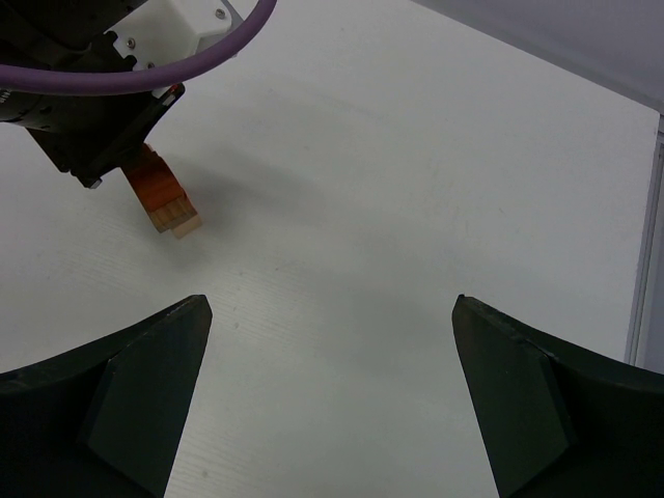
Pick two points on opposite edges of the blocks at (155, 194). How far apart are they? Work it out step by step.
Actual size ≈ 3.1 cm
Endpoints: (141, 203), (178, 181)
Apparent size = sqrt((178 - 141)^2 + (203 - 181)^2) = 43 px
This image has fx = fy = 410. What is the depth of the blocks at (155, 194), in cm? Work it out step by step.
Depth = focal length * actual size / apparent size = 410 * 3.1 / 43 = 29.6 cm
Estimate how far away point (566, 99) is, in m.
0.527
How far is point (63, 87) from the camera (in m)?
0.161
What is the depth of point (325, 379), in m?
0.389
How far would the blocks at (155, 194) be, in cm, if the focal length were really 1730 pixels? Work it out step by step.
Depth = focal length * actual size / apparent size = 1730 * 3.1 / 43 = 124.7 cm
